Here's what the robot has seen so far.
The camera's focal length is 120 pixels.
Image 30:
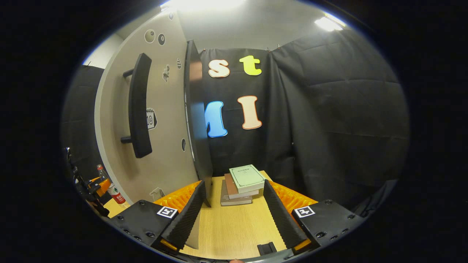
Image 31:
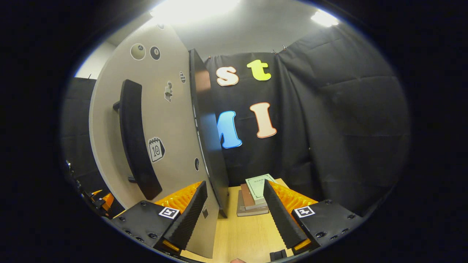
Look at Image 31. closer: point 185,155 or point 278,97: Point 185,155
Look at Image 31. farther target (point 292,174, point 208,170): Point 292,174
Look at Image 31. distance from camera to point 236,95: 86.1 centimeters
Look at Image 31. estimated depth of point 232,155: 84.6 centimeters
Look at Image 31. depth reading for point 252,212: 44.9 centimeters
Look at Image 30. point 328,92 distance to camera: 49.0 centimeters
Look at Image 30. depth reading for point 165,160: 21.4 centimeters
